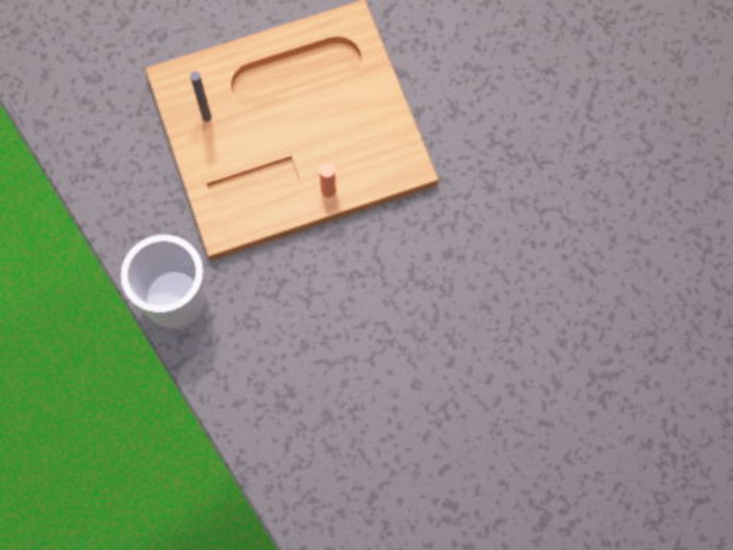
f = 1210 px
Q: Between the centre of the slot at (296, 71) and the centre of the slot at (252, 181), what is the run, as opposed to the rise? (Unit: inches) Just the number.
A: 3
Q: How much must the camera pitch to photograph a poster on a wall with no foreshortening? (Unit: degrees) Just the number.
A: 71
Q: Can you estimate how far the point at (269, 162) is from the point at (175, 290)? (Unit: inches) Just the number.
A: 4
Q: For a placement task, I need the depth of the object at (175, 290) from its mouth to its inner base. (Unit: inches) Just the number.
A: 2
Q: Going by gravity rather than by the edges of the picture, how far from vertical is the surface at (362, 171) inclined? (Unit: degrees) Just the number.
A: 90
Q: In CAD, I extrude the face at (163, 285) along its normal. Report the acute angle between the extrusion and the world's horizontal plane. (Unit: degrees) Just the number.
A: 89
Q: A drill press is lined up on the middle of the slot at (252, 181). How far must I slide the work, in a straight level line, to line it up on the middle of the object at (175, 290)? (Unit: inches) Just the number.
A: 4
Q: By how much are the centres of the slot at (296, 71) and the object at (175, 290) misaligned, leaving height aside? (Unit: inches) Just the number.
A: 7
